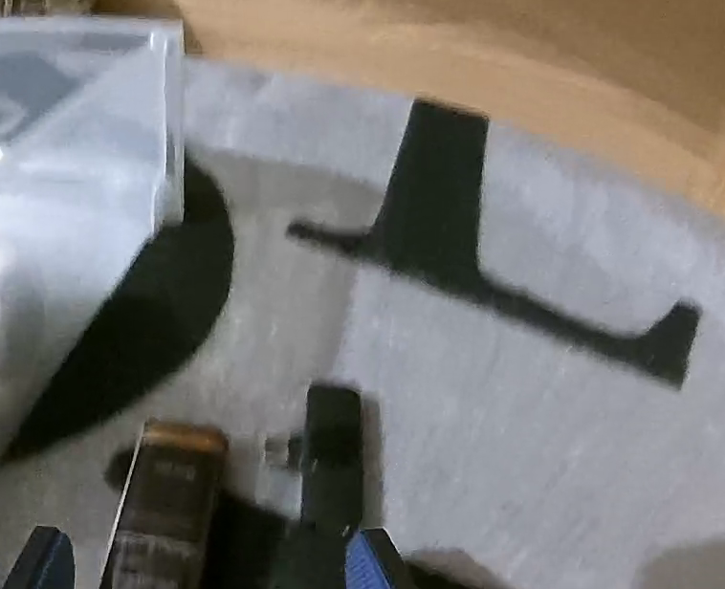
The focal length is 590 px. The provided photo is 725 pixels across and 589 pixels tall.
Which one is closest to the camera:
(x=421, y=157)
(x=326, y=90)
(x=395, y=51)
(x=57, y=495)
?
(x=57, y=495)

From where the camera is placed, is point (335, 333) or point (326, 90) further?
point (326, 90)

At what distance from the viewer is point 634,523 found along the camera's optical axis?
15.5cm

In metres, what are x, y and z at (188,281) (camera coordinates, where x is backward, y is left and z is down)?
(-0.189, 0.057, -0.005)

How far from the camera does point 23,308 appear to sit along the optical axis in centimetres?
13.2

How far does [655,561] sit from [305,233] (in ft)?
0.533

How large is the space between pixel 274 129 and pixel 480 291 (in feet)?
0.411

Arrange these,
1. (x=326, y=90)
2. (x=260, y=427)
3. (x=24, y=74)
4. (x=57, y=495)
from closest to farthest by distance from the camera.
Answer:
(x=57, y=495) < (x=260, y=427) < (x=24, y=74) < (x=326, y=90)

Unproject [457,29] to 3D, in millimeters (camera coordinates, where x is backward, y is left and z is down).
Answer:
(-333, -65, -161)

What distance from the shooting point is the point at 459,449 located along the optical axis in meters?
0.162

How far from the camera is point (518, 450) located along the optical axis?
16.6cm

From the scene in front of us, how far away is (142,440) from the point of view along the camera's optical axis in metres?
0.135

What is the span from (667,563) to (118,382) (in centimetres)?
17.1

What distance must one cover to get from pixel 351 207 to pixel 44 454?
14.9cm

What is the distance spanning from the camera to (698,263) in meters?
0.243

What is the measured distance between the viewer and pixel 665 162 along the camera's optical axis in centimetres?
34.8

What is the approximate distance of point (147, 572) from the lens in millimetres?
108

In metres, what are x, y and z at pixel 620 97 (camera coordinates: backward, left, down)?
(-0.333, -0.167, -0.126)

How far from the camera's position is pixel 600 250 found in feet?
0.817

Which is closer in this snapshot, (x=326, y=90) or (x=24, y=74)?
(x=24, y=74)

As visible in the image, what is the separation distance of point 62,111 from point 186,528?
0.102 metres

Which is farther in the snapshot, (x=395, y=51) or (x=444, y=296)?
(x=395, y=51)

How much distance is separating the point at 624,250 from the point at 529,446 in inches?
4.95
